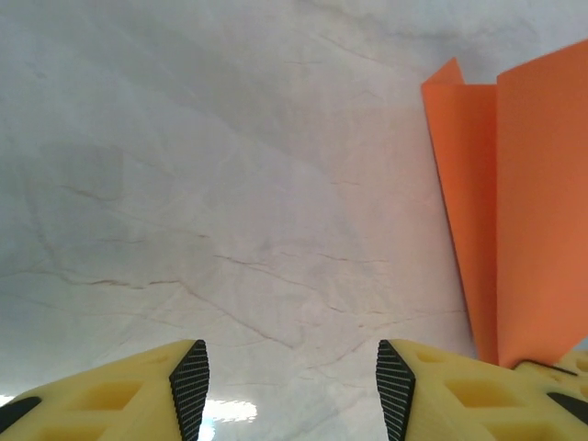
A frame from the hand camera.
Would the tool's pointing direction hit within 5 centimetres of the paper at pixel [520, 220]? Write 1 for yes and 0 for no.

0

